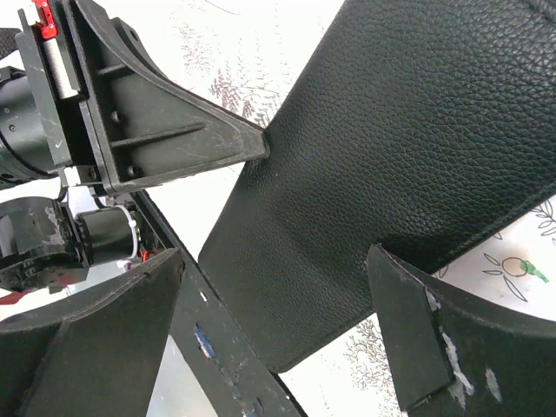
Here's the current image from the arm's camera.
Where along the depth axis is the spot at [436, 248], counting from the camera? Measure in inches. Estimated at 5.3 inches.
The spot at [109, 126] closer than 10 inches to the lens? Yes.
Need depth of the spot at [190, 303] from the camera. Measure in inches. That's 13.9 inches.
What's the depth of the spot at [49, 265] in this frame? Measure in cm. Depth: 31.3 centimeters.
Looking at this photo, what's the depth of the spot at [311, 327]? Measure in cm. Close to 19.3 centimeters.
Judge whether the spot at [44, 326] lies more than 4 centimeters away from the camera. Yes.
